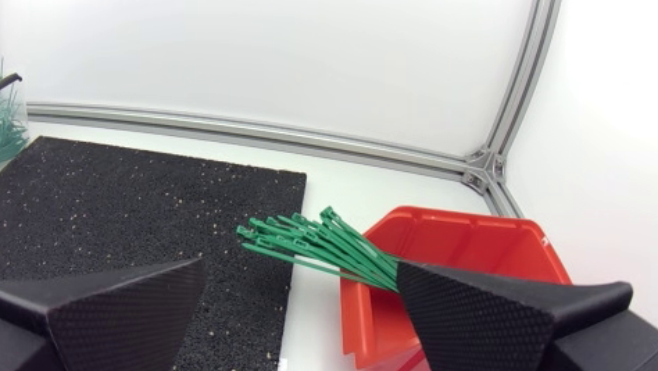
[INFO] depth at the point at <421, 175> (inches): 23.9
[INFO] depth reading for the point at <271, 82> (inches): 22.0
[INFO] camera depth of the point at <528, 107> (inches): 20.0
[INFO] the point at <543, 52> distance from viewpoint (inches): 17.3
[INFO] camera depth of the point at <274, 304> (inches): 12.5
[INFO] the point at <213, 286>/the point at <154, 192> farther from lens: point at <154, 192>
